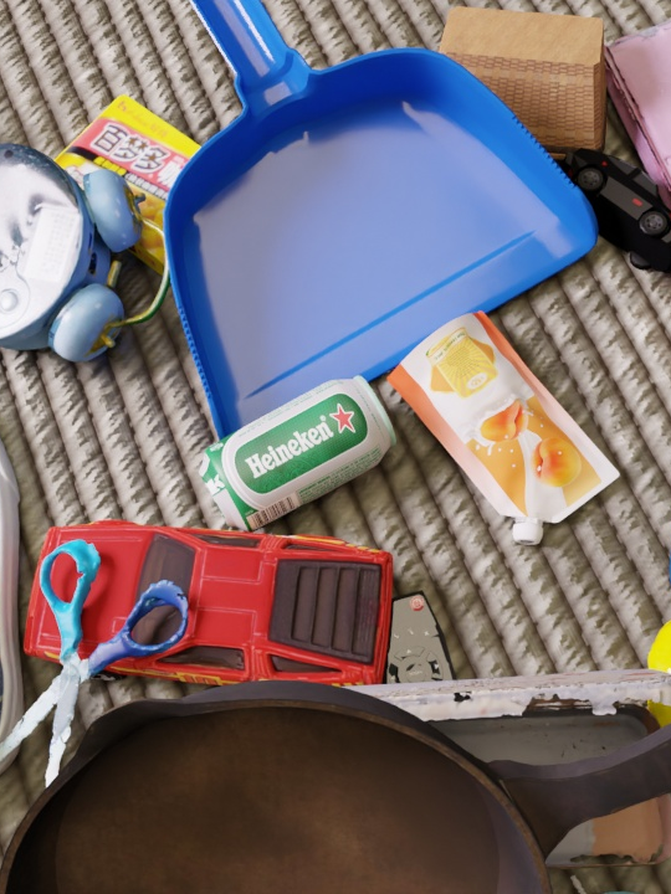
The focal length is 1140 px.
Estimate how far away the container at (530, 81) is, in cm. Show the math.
Opposite edges: (439, 48), (604, 48)
Real size ≈ 9.8 cm
Size in the image = 604 - 439 = 165 px
Distance = focal length · real size / size in the image = 1140 · 9.8 / 165 = 67.7 cm
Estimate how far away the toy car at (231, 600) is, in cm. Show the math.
Opposite edges: (30, 591), (392, 621)
Real size ≈ 18.8 cm
Size in the image = √((392 - 30)² + (621 - 591)²) = 363 px
Distance = focal length · real size / size in the image = 1140 · 18.8 / 363 = 59.0 cm
